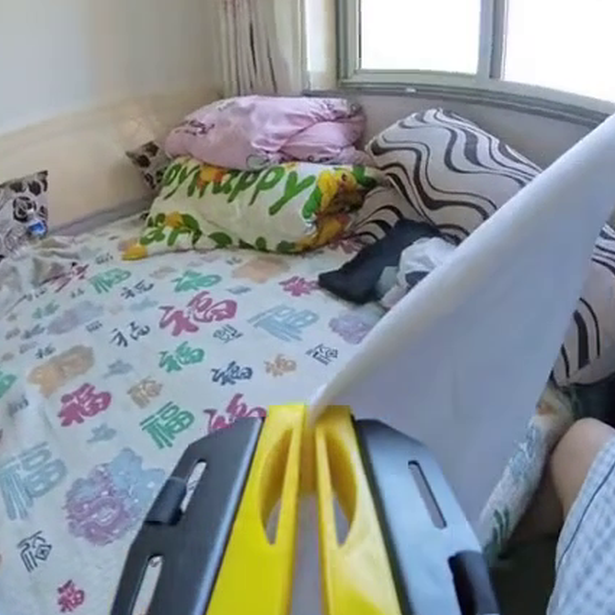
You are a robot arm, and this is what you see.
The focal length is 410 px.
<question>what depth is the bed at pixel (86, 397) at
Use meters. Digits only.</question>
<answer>1.07</answer>
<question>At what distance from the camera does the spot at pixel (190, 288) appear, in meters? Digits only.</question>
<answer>1.59</answer>
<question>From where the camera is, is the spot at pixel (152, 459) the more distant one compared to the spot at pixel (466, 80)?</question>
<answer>no</answer>
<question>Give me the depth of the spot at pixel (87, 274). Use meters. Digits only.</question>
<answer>1.85</answer>
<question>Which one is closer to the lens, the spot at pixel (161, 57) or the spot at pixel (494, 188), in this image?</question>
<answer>spot at pixel (494, 188)</answer>
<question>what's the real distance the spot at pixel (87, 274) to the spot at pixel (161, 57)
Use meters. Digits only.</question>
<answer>1.79</answer>
